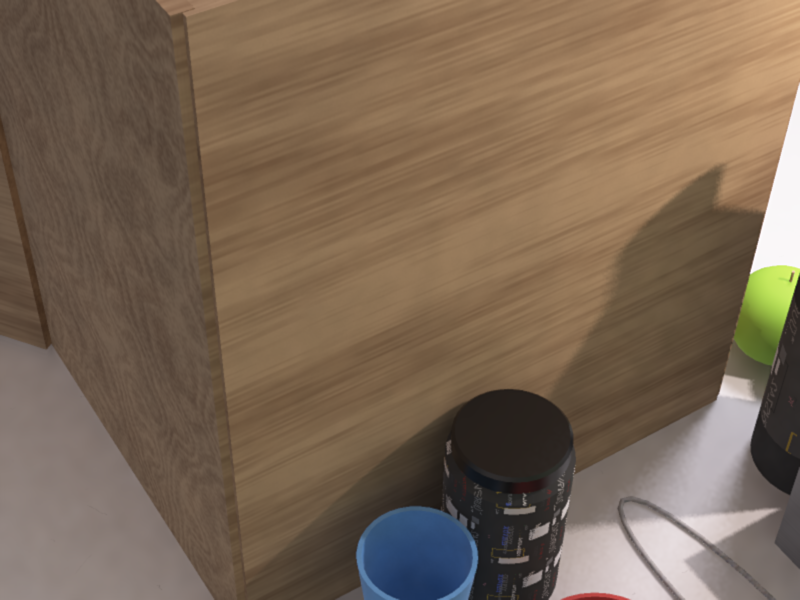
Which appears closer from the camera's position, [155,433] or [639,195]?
[639,195]

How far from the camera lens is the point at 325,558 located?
2.959 feet

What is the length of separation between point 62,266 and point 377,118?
35.7 centimetres

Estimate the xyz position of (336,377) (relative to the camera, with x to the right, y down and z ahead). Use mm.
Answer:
(-36, 43, 792)

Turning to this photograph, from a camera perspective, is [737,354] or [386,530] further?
[737,354]

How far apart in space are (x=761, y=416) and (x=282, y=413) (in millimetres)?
393

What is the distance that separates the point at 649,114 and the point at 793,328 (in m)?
0.21

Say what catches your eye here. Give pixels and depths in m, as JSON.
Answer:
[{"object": "jar", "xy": [511, 490], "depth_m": 0.833}]

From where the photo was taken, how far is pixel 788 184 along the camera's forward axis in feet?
4.13

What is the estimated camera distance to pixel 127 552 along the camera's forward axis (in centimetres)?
96.5

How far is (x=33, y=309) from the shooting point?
1067 millimetres

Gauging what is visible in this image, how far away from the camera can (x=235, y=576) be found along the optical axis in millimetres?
864

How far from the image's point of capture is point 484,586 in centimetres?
89.9

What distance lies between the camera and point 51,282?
3.321ft

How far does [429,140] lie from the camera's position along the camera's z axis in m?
0.71

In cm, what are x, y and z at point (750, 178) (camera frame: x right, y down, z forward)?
(22.5, -7.8, 90.6)

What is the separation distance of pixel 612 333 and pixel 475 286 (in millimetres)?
154

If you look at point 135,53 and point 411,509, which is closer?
point 135,53
